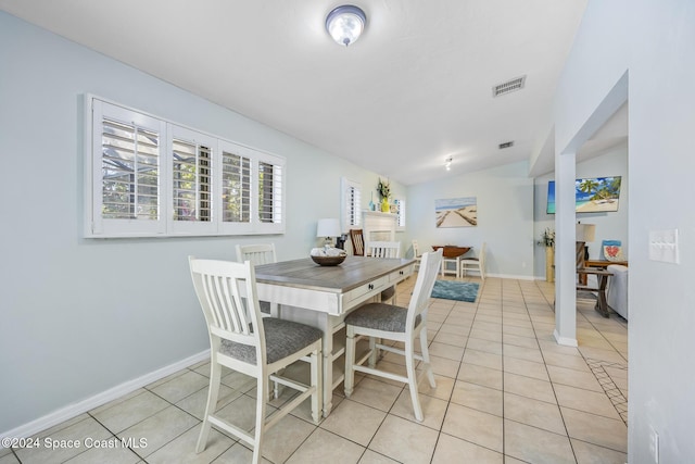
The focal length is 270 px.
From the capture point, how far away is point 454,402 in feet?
5.85

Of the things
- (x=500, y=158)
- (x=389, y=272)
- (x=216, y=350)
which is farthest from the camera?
(x=500, y=158)

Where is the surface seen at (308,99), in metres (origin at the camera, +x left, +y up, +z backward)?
(0.38, 1.30, -2.61)

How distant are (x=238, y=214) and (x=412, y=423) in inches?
89.0

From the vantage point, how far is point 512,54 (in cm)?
234

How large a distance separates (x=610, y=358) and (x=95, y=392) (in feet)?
13.5

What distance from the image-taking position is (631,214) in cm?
119

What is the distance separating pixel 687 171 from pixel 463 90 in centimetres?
238

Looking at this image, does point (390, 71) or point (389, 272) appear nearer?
point (389, 272)

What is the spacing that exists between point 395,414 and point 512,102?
3621mm

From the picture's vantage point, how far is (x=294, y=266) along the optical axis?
7.14 feet

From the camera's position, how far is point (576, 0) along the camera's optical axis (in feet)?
6.14

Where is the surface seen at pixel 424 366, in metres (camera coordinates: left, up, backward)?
(-0.55, -0.97, -1.92)

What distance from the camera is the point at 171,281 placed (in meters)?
2.15

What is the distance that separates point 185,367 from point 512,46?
3.85m

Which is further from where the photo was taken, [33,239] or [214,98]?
[214,98]

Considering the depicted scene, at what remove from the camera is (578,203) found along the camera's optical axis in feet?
17.2

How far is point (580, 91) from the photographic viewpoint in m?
2.09

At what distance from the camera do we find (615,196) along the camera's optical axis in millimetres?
4969

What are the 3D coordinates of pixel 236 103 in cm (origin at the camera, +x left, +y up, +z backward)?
(106, 122, -252)

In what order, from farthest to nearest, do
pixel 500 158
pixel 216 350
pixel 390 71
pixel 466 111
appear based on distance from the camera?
pixel 500 158 > pixel 466 111 > pixel 390 71 > pixel 216 350

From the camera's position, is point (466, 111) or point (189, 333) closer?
point (189, 333)

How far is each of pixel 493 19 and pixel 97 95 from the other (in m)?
2.76
